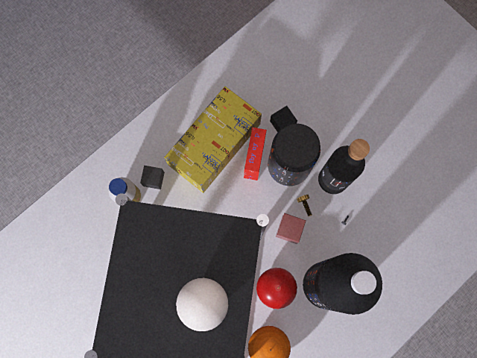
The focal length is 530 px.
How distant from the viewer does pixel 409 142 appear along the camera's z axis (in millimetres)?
1054

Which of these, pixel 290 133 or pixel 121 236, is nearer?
pixel 121 236

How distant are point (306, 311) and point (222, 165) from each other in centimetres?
31.5

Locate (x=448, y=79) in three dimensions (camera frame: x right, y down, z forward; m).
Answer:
(0.428, -0.203, 1.082)

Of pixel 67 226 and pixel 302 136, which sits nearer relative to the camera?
pixel 302 136

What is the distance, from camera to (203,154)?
97.9 cm

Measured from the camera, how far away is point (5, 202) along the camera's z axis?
185.6 centimetres

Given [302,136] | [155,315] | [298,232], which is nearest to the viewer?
[155,315]

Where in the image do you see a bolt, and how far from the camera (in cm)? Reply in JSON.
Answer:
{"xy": [305, 203], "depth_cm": 101.2}

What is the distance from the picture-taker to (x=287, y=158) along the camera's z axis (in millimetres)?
894

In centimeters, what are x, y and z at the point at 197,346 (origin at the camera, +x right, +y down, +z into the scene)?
(-5.7, 23.3, 73.8)

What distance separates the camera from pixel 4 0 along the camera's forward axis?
201.7 centimetres

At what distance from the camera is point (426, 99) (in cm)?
107.3

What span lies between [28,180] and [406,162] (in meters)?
1.356

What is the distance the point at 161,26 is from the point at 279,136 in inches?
49.43

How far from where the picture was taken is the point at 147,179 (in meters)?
1.002

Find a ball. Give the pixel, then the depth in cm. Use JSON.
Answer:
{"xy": [202, 304], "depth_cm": 68.2}

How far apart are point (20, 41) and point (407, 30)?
1475 mm

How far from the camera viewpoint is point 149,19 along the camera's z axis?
2.002 meters
